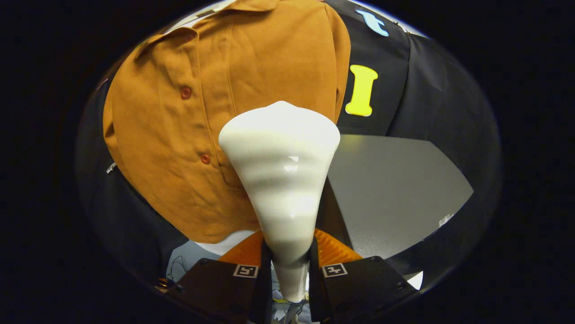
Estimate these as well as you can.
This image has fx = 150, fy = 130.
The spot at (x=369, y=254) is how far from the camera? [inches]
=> 4.9 in
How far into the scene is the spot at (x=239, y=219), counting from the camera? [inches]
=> 9.6 in
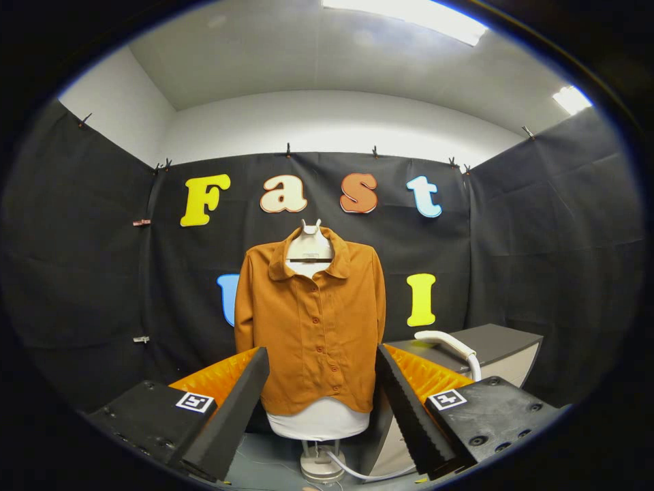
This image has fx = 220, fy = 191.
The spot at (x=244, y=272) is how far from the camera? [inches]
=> 24.3 in
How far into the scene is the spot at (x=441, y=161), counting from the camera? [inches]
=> 51.1 in
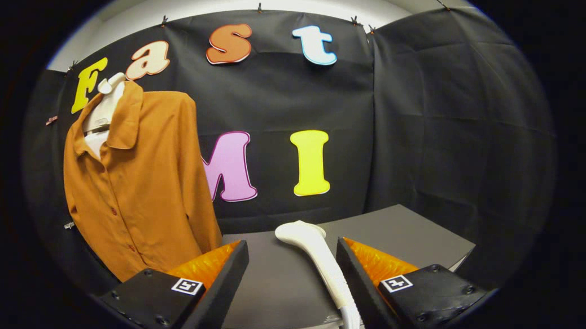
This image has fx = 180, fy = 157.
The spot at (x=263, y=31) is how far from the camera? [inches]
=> 24.8 in
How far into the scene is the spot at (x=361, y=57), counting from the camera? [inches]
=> 30.3 in
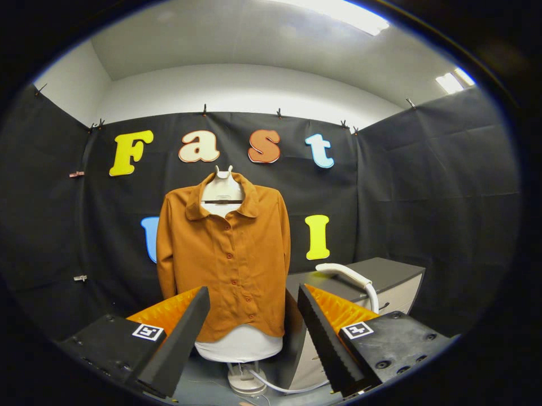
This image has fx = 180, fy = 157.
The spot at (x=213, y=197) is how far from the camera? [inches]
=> 22.4 in
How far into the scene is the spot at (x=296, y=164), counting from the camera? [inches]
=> 44.8 in
